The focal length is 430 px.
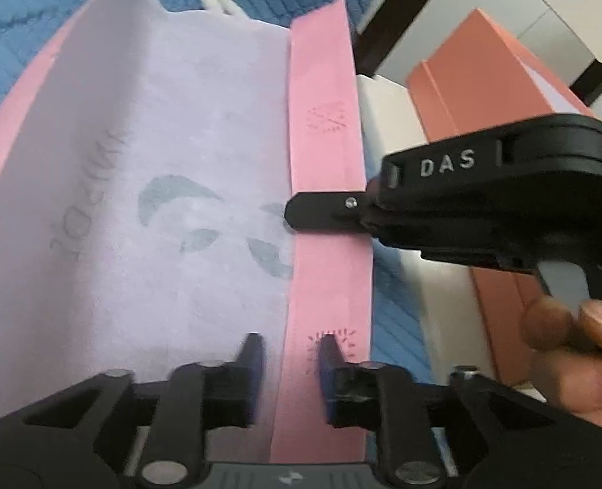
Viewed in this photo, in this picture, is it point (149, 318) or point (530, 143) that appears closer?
point (530, 143)

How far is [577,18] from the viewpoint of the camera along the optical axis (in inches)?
16.63

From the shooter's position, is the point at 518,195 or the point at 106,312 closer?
the point at 518,195

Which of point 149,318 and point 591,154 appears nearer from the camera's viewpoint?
point 591,154

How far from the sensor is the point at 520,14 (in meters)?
0.741

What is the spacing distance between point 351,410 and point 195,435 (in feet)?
0.144

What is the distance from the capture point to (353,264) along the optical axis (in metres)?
0.214

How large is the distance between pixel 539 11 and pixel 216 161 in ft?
2.893

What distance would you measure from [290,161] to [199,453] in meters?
0.212

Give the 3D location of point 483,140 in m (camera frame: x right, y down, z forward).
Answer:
(0.060, -0.034, 0.129)

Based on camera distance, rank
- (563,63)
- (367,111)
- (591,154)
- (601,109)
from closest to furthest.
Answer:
(591,154) < (367,111) < (601,109) < (563,63)

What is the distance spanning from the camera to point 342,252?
21.8 cm

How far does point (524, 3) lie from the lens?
72.4cm

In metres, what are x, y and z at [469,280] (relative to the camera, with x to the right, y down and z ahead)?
(0.134, 0.028, 0.326)

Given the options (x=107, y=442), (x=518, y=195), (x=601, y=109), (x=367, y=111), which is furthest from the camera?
(x=601, y=109)

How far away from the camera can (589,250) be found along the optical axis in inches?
5.30

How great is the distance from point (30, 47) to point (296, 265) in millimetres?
223

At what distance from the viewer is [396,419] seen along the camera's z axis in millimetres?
77

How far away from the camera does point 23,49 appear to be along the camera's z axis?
0.706ft

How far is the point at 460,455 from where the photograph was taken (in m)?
0.076

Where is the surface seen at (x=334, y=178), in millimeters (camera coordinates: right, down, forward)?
(18, -37, 239)

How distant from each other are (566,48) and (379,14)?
0.629m

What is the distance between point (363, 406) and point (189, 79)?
238 millimetres
